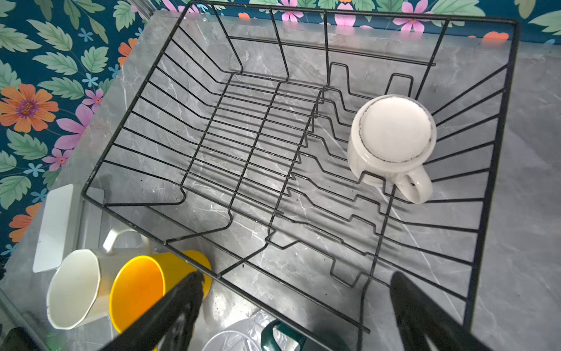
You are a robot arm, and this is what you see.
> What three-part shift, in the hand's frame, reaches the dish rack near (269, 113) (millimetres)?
left by 41 millimeters, then up by 8 millimeters, then forward by 315 millimeters
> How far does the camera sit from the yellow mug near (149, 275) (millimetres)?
278 millimeters
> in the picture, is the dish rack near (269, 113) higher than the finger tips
yes
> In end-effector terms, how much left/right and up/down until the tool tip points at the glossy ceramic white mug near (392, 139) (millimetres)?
right by 102 millimeters, then up by 23 millimeters
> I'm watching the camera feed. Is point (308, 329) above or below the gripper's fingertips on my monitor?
below
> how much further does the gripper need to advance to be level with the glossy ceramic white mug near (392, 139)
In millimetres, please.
128 millimeters
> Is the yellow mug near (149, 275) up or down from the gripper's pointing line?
down
